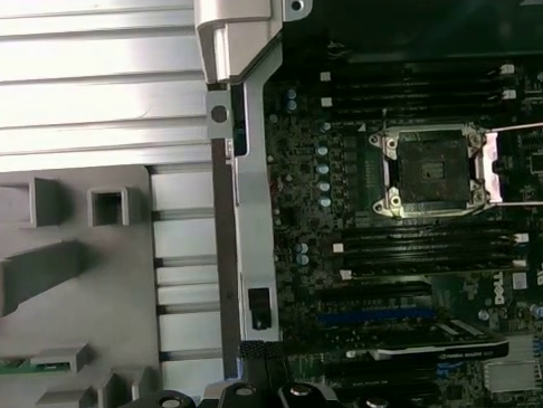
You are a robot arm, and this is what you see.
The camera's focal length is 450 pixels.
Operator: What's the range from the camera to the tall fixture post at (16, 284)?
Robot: Around 0.239 m.
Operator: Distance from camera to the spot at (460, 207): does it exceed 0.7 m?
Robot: Nope.
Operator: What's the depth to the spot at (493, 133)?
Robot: Around 0.364 m.
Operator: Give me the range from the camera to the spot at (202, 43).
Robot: Around 0.235 m.
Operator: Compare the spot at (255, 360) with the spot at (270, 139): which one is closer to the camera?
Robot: The spot at (255, 360).
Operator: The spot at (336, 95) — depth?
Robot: Around 0.362 m.
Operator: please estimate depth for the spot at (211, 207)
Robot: Around 0.377 m.
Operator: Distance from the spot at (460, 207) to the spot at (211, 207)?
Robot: Around 0.206 m.
